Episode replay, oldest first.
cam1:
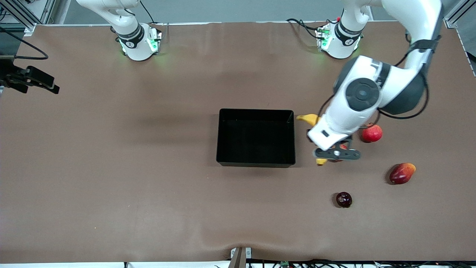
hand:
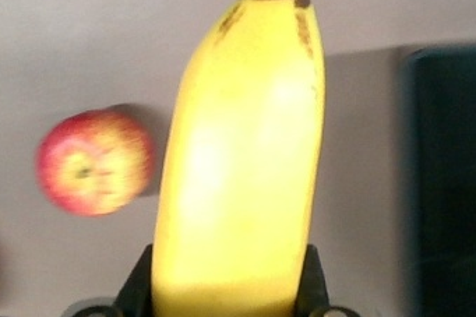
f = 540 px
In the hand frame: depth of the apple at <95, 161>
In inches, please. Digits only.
14.0
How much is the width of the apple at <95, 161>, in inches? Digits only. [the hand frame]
3.1
